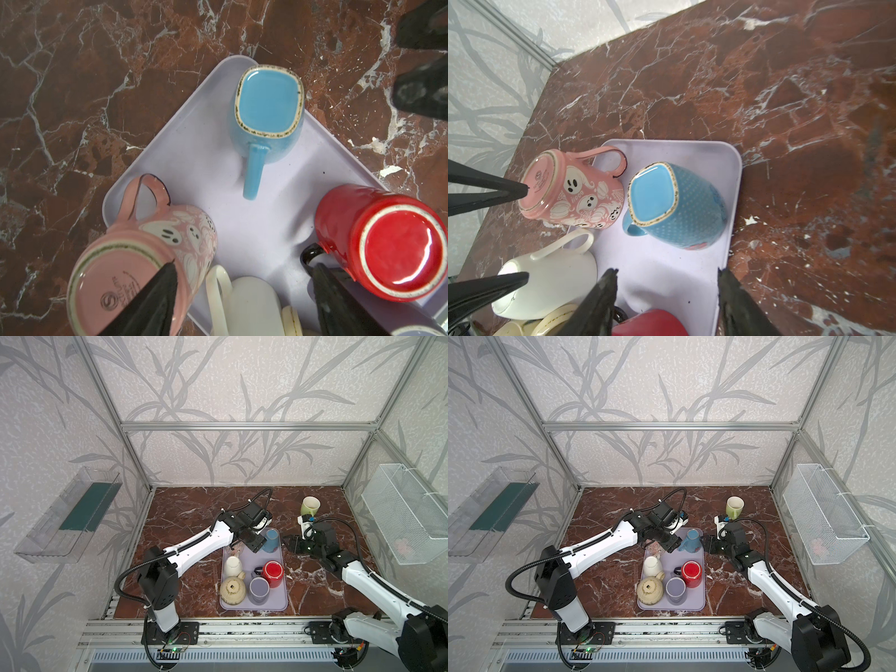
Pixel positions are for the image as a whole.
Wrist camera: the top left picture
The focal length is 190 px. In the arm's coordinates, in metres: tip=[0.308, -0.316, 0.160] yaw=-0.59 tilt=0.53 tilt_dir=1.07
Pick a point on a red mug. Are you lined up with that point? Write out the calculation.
Red mug: at (398, 247)
Going straight down, the gripper lands at: (250, 217)
Gap right in the image ≈ 0.123 m
Gap up in the image ≈ -0.006 m
Image right, in the arm's axes = (cos(yaw), sin(yaw)) = (cos(-0.59), sin(-0.59)) = (0.831, -0.556)
Image up, in the arm's axes = (-sin(yaw), cos(yaw)) = (0.556, 0.831)
Move = gap right × image right + gap up × image up = 0.123 × (0.831, -0.556) + (-0.006) × (0.556, 0.831) = (0.099, -0.073) m
New position = tip + move = (0.308, -0.316) + (0.099, -0.073) = (0.407, -0.389) m
Distance to move = √(0.099² + (-0.073)²) = 0.123 m
Lined up (within 0.02 m)? 0.123 ≥ 0.02, so no
